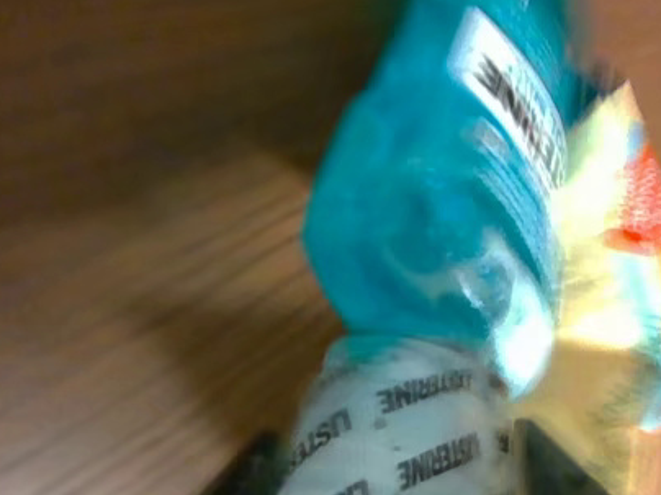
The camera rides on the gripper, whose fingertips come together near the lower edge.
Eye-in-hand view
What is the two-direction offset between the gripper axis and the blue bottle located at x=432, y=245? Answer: 9 millimetres right / 31 millimetres up
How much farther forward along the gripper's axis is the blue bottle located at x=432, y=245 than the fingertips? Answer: 33 millimetres
